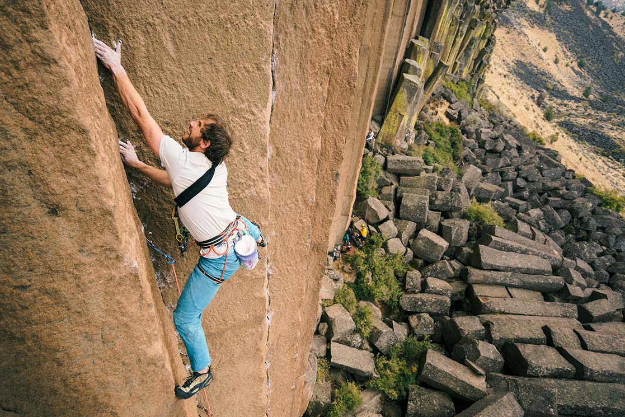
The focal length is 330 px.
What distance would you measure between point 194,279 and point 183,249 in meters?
0.21

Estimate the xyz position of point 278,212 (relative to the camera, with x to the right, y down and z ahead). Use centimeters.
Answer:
(-31, 4, 301)

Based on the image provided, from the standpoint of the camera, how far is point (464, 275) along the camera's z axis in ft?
24.3

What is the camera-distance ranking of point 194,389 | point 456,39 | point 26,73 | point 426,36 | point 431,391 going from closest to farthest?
point 26,73 → point 194,389 → point 431,391 → point 426,36 → point 456,39

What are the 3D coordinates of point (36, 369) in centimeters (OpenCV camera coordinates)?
(-139, 81, 170)

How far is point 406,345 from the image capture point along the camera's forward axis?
631 centimetres

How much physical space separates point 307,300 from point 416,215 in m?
5.09

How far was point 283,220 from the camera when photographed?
3100 millimetres

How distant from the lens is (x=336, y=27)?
2.64 metres

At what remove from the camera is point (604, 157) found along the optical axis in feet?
79.8

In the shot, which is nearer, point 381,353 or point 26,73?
point 26,73

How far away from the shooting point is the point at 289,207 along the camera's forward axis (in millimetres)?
3091

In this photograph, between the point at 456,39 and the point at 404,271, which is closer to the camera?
the point at 404,271

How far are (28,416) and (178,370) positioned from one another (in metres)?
0.83

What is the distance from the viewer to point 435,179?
8.92m

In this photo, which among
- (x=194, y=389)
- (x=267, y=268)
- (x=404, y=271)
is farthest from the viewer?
(x=404, y=271)

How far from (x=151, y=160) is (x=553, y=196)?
48.1 feet

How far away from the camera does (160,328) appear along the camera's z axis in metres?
2.11

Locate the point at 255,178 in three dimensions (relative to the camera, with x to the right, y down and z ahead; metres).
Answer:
(-0.42, -0.22, 2.50)

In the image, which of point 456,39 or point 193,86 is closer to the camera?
point 193,86

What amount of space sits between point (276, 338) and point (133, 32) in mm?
3054

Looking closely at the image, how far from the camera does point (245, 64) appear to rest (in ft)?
6.92

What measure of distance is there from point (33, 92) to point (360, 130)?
5.33 metres
